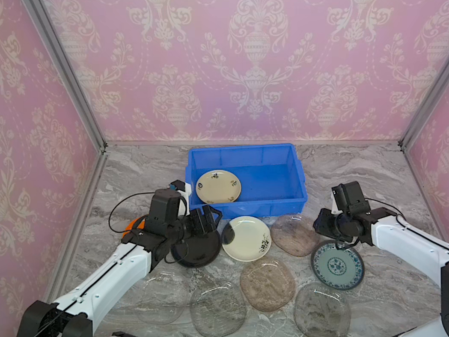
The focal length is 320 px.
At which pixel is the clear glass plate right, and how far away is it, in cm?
(318, 305), 85.0 cm
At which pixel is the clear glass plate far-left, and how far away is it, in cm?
(164, 302), 86.1 cm
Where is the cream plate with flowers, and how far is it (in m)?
(245, 238), 0.977 m
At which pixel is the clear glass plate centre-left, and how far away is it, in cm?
(218, 311), 84.5 cm
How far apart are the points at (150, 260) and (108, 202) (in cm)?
54.3
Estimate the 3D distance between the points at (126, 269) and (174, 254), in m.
0.392
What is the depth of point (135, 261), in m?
0.564
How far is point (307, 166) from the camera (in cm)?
116.9
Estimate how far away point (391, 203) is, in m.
1.061
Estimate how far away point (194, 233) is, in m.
0.771
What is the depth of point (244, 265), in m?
0.926
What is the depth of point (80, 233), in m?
1.017
